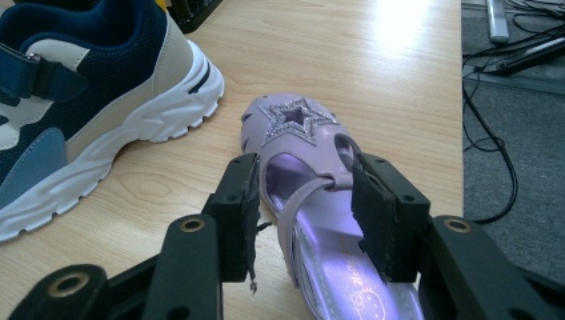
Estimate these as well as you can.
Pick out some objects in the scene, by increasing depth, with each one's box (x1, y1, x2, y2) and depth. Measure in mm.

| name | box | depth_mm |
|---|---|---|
| black plastic object | [9, 153, 260, 320] | 73 |
| black plastic object | [352, 153, 430, 283] | 91 |
| navy blue sneaker | [0, 0, 224, 241] | 167 |
| black cable | [462, 85, 518, 225] | 968 |
| black plastic object | [485, 37, 565, 76] | 1097 |
| white power strip | [486, 0, 509, 44] | 1268 |

